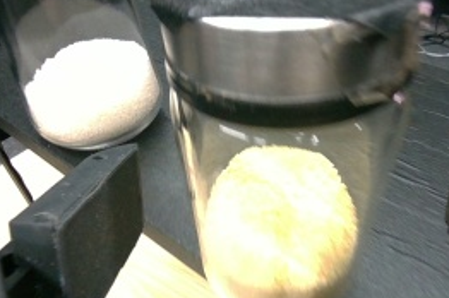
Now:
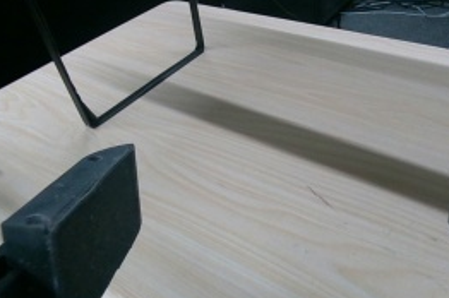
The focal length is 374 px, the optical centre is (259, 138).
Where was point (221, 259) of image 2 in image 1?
out of view
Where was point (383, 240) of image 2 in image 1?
out of view
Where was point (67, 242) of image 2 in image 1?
on the gripper
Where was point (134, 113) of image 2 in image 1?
hidden
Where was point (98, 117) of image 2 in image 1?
hidden
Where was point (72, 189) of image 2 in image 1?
on the gripper
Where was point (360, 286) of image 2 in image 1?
out of view
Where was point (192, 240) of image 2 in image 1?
out of view
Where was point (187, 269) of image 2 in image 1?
out of view
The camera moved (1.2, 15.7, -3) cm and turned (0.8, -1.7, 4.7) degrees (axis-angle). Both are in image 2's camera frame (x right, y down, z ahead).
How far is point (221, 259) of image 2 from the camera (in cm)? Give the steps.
Same point in image 1: out of view, so can't triangulate
Estimated depth ≈ 27.9 cm
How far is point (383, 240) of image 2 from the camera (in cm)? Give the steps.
Same point in image 1: out of view, so can't triangulate
Estimated depth ≈ 28.0 cm
